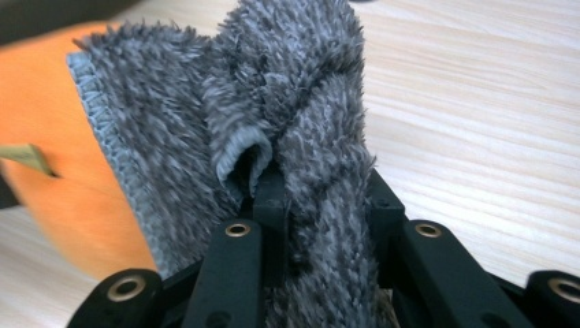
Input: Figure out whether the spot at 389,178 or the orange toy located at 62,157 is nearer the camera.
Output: It's the orange toy located at 62,157.
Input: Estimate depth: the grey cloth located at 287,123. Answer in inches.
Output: 3.3 inches or so.
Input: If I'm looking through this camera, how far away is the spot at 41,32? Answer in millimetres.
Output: Maybe 260 millimetres.
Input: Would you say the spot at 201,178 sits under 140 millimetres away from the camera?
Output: Yes
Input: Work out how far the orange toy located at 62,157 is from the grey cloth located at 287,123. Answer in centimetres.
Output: roughly 7.1 centimetres
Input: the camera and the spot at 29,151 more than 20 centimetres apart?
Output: No
